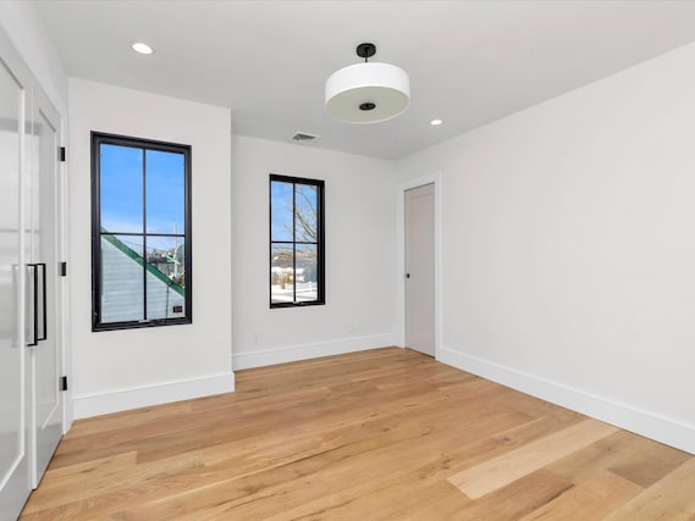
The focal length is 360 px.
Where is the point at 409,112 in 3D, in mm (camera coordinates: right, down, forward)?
(622, -1481, 3569)

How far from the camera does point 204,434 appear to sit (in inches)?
102

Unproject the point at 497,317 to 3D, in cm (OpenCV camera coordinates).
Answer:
(159, 61, 380)

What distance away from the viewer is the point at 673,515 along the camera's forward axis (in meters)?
1.83

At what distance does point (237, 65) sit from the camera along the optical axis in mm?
2696

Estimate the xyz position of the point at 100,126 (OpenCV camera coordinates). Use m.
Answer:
(-2.06, -1.12, 2.93)

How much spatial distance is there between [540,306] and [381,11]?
9.28 ft

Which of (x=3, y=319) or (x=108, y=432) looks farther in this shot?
(x=108, y=432)

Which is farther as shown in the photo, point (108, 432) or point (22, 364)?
point (108, 432)

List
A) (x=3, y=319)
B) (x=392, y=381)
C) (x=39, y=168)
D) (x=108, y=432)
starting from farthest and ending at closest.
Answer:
(x=392, y=381)
(x=108, y=432)
(x=39, y=168)
(x=3, y=319)

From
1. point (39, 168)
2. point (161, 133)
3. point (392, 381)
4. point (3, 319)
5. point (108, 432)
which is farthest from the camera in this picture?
point (392, 381)

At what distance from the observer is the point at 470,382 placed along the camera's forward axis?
3750mm

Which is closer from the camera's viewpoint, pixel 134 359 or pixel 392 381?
pixel 134 359

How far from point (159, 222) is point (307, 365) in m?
2.32

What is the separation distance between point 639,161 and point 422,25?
1943 mm

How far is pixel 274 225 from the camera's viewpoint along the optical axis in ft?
14.7

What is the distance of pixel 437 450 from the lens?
2.40 m

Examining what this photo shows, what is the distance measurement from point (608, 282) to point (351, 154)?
3.37 metres

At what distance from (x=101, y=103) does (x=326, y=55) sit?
6.39ft

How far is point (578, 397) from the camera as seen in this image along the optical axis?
3.06 metres

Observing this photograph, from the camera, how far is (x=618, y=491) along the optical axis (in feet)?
6.59

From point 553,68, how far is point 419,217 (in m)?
2.39

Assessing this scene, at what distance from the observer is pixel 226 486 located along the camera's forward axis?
6.62ft
